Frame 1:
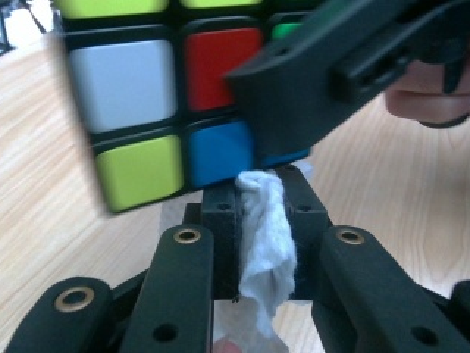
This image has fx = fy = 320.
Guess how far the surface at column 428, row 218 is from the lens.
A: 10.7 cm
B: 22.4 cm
B
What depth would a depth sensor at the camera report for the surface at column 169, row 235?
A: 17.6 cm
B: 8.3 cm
B
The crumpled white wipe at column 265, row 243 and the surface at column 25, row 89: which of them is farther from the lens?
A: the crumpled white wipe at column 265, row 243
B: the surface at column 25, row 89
B
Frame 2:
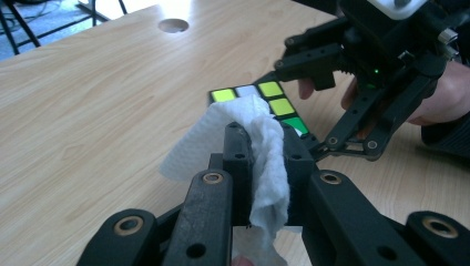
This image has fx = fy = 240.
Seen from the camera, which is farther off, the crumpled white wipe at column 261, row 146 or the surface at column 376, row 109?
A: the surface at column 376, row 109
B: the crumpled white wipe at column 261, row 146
A
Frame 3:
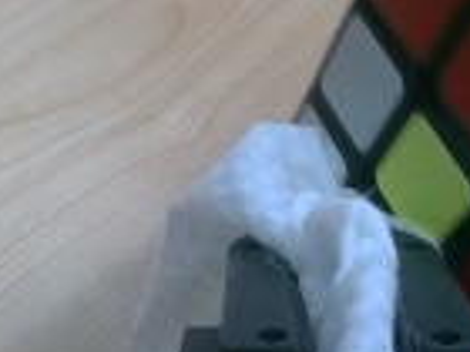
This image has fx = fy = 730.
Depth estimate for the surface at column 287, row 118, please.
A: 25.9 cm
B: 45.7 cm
A
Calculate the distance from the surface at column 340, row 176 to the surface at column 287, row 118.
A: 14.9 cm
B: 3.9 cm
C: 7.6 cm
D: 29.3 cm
A
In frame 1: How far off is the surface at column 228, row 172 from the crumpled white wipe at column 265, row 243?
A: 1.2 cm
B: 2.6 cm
B
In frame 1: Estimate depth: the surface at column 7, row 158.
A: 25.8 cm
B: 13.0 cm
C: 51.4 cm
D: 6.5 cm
A
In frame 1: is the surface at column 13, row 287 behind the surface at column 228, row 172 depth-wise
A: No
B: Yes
B
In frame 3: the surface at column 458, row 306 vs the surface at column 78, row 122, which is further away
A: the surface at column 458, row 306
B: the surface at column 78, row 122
B
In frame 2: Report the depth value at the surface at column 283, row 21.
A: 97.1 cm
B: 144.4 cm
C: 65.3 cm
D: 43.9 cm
D
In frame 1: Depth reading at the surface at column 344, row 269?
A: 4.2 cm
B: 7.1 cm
B
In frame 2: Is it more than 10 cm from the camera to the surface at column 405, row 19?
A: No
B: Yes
B
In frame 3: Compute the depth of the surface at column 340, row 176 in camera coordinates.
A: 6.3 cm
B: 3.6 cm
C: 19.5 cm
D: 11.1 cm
D
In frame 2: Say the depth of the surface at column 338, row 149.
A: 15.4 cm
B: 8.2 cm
A
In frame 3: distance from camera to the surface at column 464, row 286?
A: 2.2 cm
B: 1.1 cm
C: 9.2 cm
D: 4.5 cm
C
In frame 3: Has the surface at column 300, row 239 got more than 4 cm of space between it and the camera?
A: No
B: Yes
B
